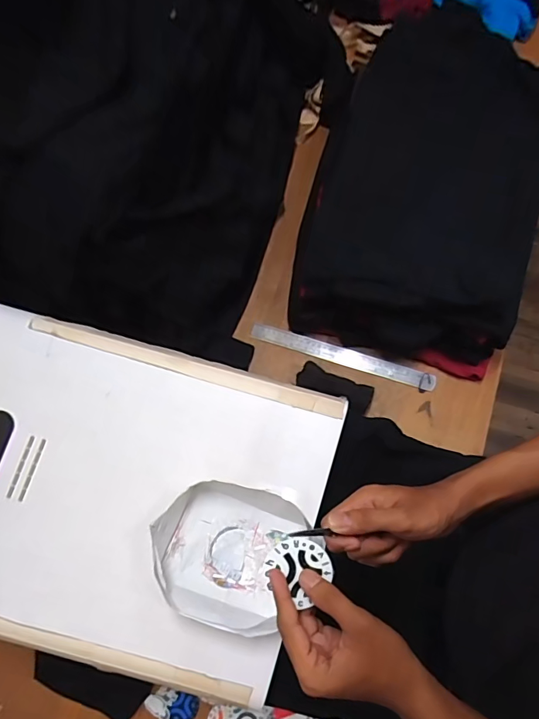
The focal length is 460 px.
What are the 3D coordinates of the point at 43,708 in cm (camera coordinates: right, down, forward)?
(-34.2, 51.8, 61.2)

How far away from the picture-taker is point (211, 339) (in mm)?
802

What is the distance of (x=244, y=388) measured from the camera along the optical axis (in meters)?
0.619

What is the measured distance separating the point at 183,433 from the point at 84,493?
144 millimetres

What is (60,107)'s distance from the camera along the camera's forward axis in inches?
24.23

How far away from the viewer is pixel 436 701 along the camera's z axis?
0.287 metres

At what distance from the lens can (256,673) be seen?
0.472m

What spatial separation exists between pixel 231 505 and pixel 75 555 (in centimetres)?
20.1

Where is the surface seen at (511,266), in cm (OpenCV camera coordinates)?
(38.6, -13.8, 74.1)

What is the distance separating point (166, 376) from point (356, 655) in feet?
1.417

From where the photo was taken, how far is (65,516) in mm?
575

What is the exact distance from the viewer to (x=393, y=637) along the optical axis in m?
0.310

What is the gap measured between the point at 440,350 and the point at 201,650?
57.9cm

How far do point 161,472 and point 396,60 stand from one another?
885 mm

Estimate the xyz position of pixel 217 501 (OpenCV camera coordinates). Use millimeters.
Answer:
(-64, 179, 550)

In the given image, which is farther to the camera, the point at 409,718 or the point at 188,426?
the point at 188,426

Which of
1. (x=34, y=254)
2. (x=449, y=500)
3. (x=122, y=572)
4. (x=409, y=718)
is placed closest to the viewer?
(x=409, y=718)

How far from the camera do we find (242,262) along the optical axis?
0.798 meters

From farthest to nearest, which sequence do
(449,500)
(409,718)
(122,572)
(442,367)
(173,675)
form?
(442,367)
(122,572)
(173,675)
(449,500)
(409,718)

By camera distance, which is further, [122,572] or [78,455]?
[78,455]

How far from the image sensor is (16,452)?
61.2cm

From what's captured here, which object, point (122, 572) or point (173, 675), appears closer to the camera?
point (173, 675)

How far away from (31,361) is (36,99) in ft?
0.928
